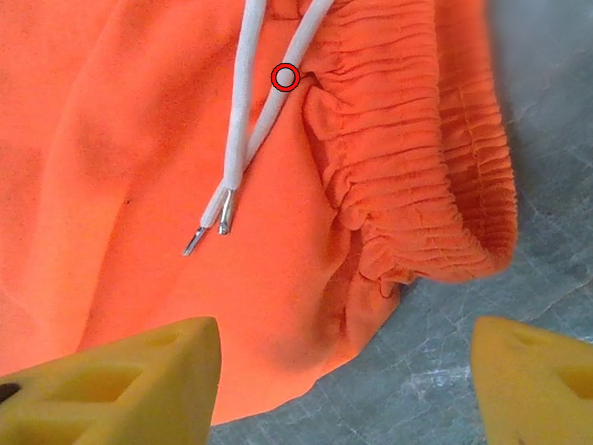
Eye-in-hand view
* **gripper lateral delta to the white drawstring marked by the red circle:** left: 18 mm
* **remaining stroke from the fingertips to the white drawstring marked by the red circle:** 59 mm
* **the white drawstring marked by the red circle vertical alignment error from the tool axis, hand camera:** up: 42 mm
